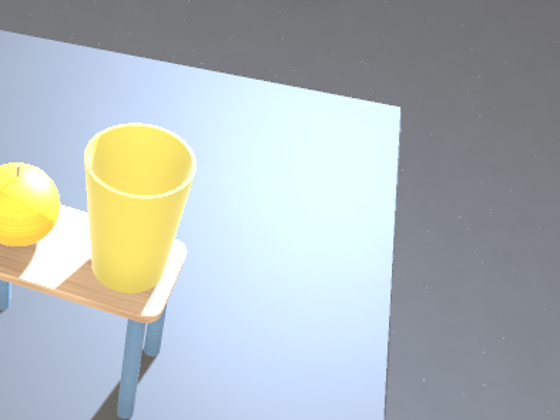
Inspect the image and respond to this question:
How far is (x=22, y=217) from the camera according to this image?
0.933 meters

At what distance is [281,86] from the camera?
4.583 ft

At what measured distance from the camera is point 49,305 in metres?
1.110

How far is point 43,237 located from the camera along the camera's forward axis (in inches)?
37.71

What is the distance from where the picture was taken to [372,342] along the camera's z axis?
3.750 feet

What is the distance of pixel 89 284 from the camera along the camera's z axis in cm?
95.6

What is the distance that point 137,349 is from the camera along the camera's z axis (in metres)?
0.974

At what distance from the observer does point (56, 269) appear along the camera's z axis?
0.961 meters
